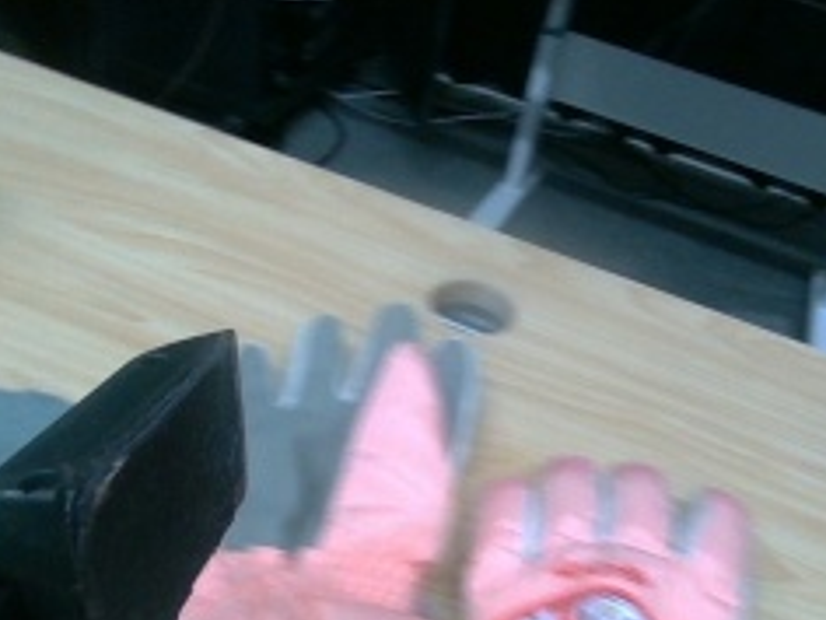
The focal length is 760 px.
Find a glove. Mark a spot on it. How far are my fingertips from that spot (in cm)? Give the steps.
Where the fingertips would meet: at (538, 383), depth ≈ 11.2 cm
Glove: at (607, 583), depth ≈ 25.6 cm
Forward = object depth - fingertip depth = 25.6 - 11.2 = 14.4 cm
Right of the fingertips ≈ 3.5 cm
Down from the fingertips ≈ 7.6 cm
Total distance = √(forward² + right² + down²) = √(14.4² + 3.5² + 7.6²) = 16.7 cm
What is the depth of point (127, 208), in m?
0.442
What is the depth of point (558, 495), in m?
0.302
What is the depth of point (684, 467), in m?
0.374
